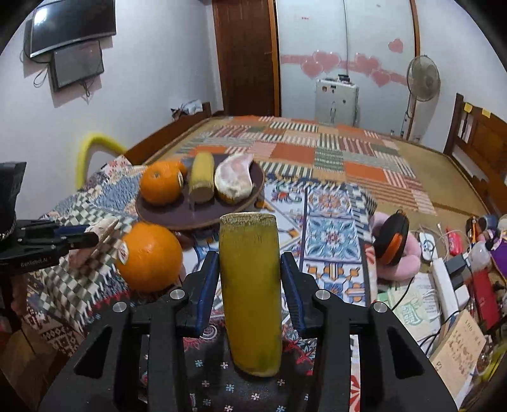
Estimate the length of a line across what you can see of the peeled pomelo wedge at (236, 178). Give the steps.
Real size: about 5.0 cm
Edges: (214, 178), (251, 179)
Size in the image = sqrt((251 - 214)^2 + (179 - 178)^2) = 37 px
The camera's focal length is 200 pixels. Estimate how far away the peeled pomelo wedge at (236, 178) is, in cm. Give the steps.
Distance = focal length * real size / size in the image = 200 * 5.0 / 37 = 27.0 cm
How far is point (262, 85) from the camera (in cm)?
224.2
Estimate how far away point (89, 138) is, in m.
0.96
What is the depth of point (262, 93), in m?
2.33
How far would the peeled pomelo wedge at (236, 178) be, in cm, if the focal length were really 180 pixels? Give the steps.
Distance = focal length * real size / size in the image = 180 * 5.0 / 37 = 24.3 cm
